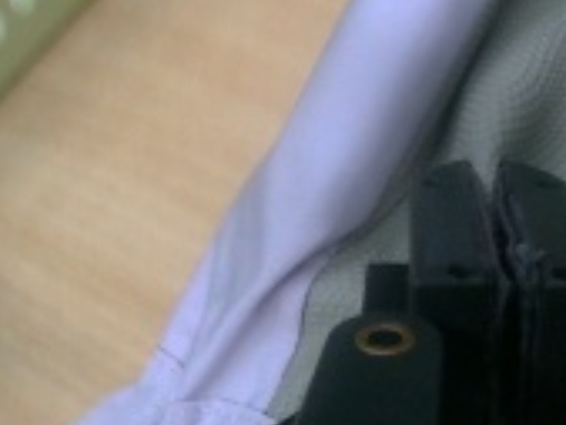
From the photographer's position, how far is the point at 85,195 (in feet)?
0.806

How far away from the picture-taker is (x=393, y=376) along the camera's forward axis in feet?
0.210

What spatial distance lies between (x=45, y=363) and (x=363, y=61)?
15.1cm

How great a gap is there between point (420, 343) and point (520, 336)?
0.050 feet

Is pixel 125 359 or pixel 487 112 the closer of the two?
pixel 487 112

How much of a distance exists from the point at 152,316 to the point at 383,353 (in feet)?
0.502

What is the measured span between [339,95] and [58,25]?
21.1 cm

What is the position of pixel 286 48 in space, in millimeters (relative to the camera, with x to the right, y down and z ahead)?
(2, -56, 249)

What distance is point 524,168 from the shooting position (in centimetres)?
9.4

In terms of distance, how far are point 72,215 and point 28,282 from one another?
0.024 metres

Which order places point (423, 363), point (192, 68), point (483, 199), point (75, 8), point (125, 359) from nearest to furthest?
point (423, 363) → point (483, 199) → point (125, 359) → point (192, 68) → point (75, 8)

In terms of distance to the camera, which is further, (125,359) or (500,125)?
(125,359)

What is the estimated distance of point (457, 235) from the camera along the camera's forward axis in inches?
3.23

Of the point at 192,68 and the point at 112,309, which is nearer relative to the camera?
the point at 112,309

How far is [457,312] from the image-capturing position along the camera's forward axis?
0.075m

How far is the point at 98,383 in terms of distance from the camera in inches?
8.22

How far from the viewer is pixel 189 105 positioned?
9.86 inches

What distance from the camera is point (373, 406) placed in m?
0.060

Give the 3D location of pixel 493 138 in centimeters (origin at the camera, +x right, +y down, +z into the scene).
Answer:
(3.0, -1.1, 10.0)

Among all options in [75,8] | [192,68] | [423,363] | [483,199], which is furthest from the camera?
[75,8]

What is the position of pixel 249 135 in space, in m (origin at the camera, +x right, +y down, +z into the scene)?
(-0.009, -0.024, 0.235)

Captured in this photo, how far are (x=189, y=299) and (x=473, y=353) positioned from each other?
0.452ft

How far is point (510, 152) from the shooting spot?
102 mm
